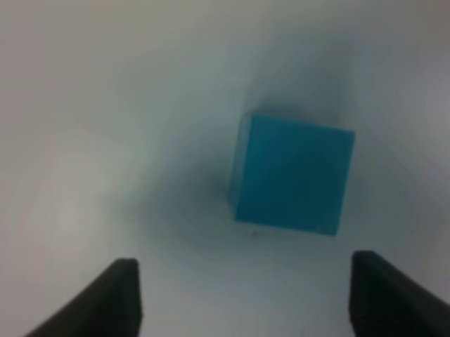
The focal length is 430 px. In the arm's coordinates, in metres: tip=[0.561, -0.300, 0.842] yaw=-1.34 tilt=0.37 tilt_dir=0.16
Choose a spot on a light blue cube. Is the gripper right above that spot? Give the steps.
Light blue cube: at (292, 176)
Where the gripper would land: (221, 227)
Offset right in the picture ≈ 0.024 m
Offset up in the picture ≈ 0.026 m
Picture right, in the arm's axes = (cos(yaw), sin(yaw)) = (cos(-1.34), sin(-1.34)) = (0.229, -0.973)
Picture up, in the arm's axes = (-sin(yaw), cos(yaw)) = (0.973, 0.229)
Move = offset right * picture right + offset up * picture up = 0.024 * (0.229, -0.973) + 0.026 * (0.973, 0.229) = (0.031, -0.017) m
New position = tip + move = (0.561, -0.300) + (0.031, -0.017) = (0.592, -0.317) m
Length of the move = sqrt(0.031^2 + (-0.017)^2) = 0.035 m
Lined up (within 0.02 m)? 0.035 >= 0.02, so no
